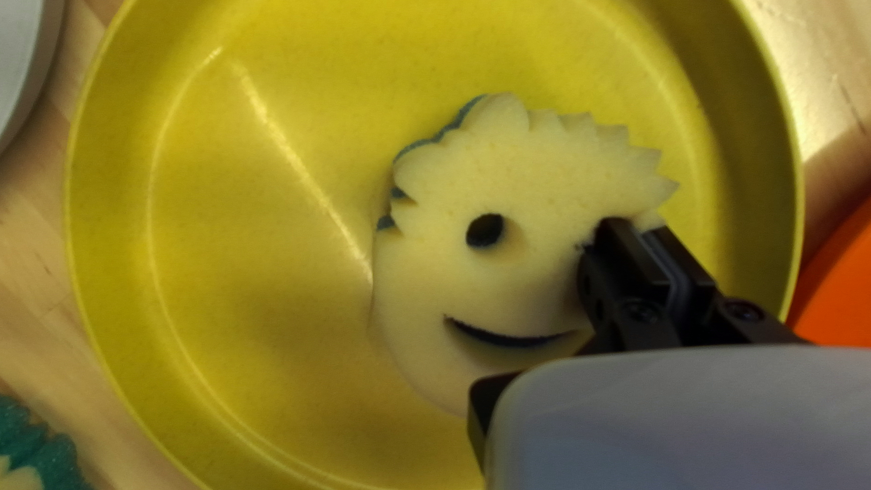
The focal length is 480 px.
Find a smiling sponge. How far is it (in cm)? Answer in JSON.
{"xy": [509, 186], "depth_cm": 14.4}
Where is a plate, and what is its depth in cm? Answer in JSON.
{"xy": [258, 101], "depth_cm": 17.3}
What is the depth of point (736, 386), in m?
0.07
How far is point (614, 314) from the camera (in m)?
0.11
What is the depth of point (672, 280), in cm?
11.7
